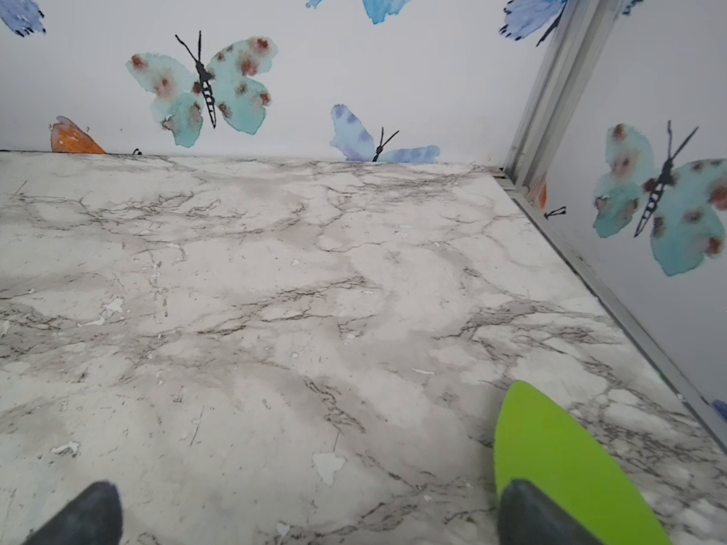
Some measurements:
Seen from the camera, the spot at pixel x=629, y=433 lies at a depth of 24.1 cm.
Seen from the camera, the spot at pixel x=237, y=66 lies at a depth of 39.7 cm.
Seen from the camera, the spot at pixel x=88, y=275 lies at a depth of 25.1 cm.
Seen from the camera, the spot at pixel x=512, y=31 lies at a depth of 44.0 cm.
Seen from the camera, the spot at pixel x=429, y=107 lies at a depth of 46.7 cm.
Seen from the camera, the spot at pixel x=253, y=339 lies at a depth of 23.8 cm.
